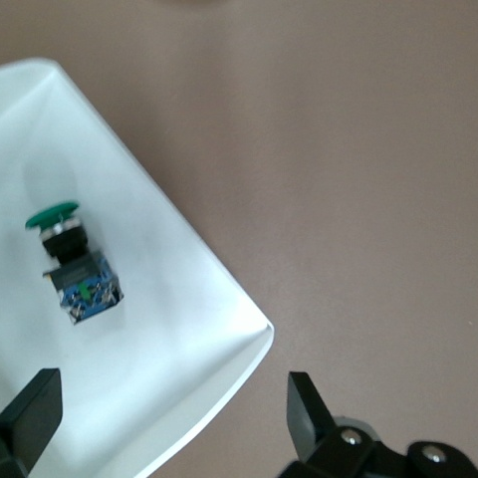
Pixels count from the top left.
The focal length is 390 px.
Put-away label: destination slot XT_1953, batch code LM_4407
<question>Please report the distance between the lens and the green-capped button near 69,260.</question>
<answer>Around 0.26 m.</answer>
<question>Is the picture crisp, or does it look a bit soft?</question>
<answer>It looks a bit soft, with fine details slightly blurred.</answer>
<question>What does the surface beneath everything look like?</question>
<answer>It is a plain, smooth brownish-beige surface.</answer>
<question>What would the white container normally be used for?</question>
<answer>Holding or storing small items</answer>
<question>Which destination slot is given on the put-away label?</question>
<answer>The destination slot is XT_1953.</answer>
<question>For the green-capped button near 69,260, give the up-or-down offset from the gripper's boresight in the wrist image.</question>
<answer>Up: 0.03 m.</answer>
